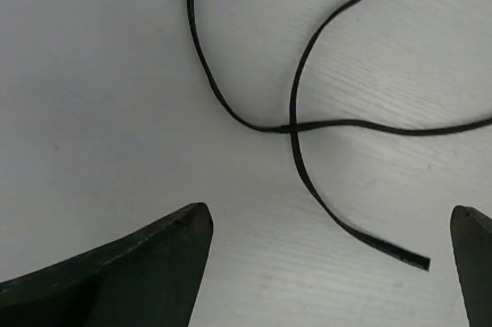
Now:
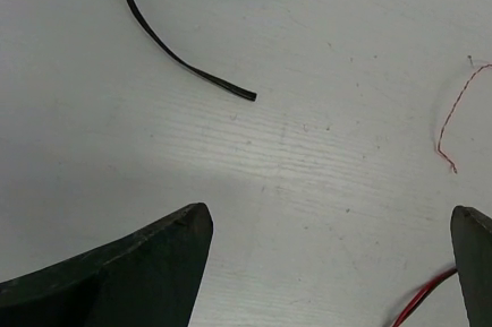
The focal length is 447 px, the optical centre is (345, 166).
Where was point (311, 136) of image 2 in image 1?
hidden
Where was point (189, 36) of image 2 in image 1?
[363, 194]
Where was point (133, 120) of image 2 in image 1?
[287, 291]
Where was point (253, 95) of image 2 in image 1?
[427, 262]
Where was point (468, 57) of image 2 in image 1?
out of view
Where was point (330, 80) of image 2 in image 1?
out of view
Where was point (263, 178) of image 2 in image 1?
out of view
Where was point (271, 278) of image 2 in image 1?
out of view
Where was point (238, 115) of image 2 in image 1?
[405, 284]
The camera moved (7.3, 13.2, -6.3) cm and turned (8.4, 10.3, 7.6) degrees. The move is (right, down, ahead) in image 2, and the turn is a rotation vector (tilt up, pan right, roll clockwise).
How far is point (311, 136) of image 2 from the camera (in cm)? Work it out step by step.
Same point in image 1: hidden, so can't triangulate
Depth ~ 32.1 cm
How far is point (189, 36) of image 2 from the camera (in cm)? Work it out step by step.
Same point in image 1: (363, 194)
Lens distortion: small
With the camera's turn undone = (363, 194) rotated by (-8.4, -10.3, -7.6) degrees = (290, 264)
Shift in y = 264 - 36 = 228 px
Pixels from centre = 264 - 166 = 98 px
Depth = (focal length * move down - pixels from centre * move ahead) / shift = (447 * 13.2 - 98 * (-6.3)) / 228 = (5900.4 - (-617.4)) / 228 = 6517.8 / 228 = 28.6 cm
